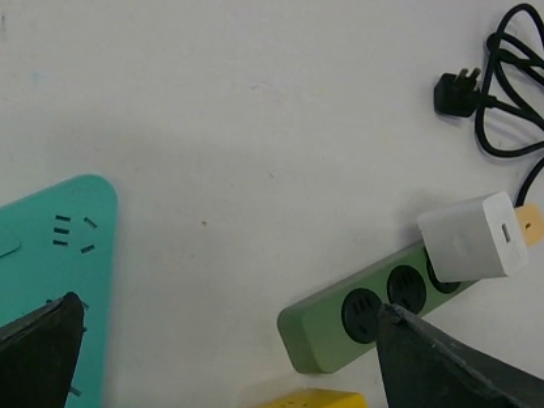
Q: I need to know whether the power strip at (x=327, y=330) is less than 14 in from the hand's fingertips. Answer yes or no.
A: yes
Q: Would the black plug at (x=455, y=94) remain out ahead of the end effector after it moves 6.4 in forward? Answer yes or no.
A: yes
Q: Give the along-axis distance from the fingertip plane to the white adapter. Roughly is fine.
A: about 6 in
